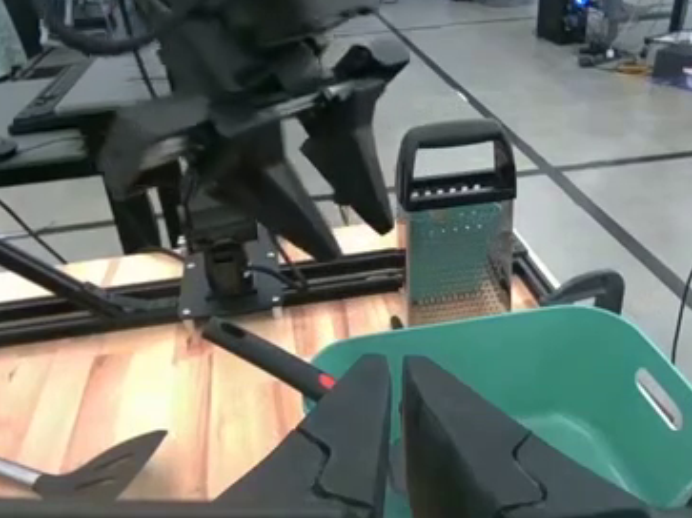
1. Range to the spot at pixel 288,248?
0.86 m
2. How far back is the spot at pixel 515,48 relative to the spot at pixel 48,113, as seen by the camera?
3.97 m
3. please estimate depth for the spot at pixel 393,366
0.52 m
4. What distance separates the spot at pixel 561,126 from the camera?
3.64 m
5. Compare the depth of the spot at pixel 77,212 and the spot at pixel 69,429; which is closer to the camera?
the spot at pixel 69,429
